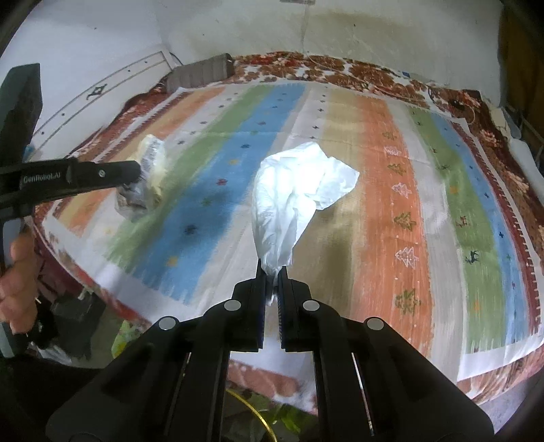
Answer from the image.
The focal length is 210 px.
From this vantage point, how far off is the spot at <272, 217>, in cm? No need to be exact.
13 cm

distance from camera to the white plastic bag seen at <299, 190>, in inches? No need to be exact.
6 in

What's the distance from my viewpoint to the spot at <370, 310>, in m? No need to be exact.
0.22 m

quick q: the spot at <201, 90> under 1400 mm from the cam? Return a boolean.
True

